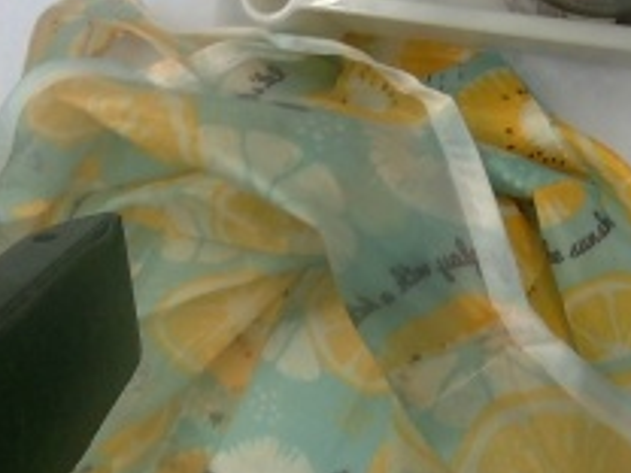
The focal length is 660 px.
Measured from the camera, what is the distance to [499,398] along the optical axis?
136mm

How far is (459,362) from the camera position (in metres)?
0.135

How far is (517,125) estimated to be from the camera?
0.159 metres

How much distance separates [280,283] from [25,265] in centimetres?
10.8

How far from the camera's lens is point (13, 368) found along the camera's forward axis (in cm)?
7.0

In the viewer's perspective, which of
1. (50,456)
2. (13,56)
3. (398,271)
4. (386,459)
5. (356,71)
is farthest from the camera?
(13,56)

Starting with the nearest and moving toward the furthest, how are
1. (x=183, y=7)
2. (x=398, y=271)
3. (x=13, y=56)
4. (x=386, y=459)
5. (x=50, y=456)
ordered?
(x=50, y=456) → (x=398, y=271) → (x=386, y=459) → (x=183, y=7) → (x=13, y=56)

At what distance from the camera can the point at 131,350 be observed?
95 millimetres

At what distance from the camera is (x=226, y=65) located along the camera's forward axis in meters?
0.181

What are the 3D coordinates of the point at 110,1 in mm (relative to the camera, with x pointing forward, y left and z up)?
(197, 57, 67)

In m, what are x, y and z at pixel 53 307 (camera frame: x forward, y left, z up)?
(0.078, 0.029, -0.008)

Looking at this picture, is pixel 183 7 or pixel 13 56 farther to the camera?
pixel 13 56

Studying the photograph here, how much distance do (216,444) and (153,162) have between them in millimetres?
93

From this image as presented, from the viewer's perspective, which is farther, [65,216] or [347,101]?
[65,216]

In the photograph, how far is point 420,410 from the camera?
0.464ft

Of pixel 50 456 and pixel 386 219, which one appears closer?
pixel 50 456

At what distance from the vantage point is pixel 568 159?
155mm

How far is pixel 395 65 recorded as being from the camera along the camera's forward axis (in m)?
0.176

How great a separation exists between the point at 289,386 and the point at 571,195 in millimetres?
105

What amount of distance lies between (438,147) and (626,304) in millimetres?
54

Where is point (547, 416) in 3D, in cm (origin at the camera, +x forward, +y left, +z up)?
(13.1, -4.8, -3.7)

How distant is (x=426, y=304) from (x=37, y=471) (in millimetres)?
80
